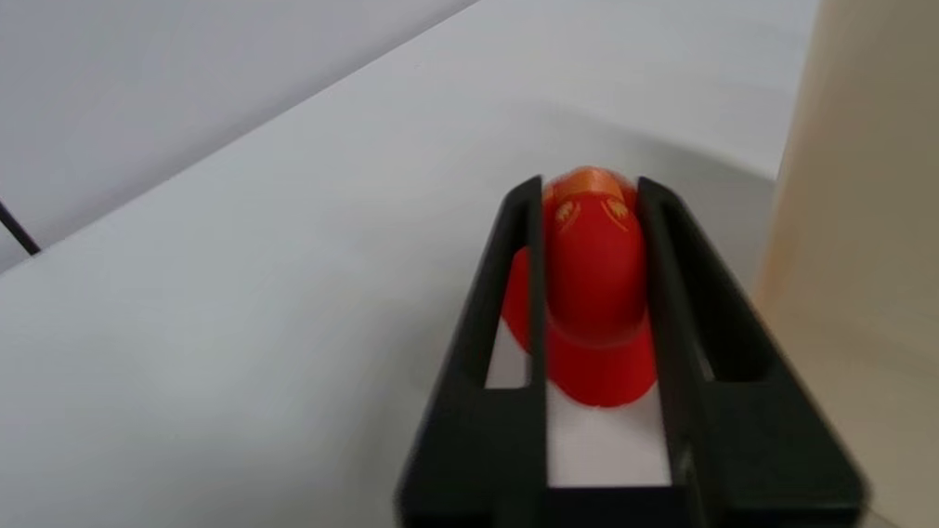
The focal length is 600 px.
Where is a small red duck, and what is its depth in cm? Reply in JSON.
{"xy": [592, 283], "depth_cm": 11.5}
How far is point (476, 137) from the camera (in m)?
0.28
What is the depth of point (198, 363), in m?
0.19
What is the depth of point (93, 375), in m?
0.19
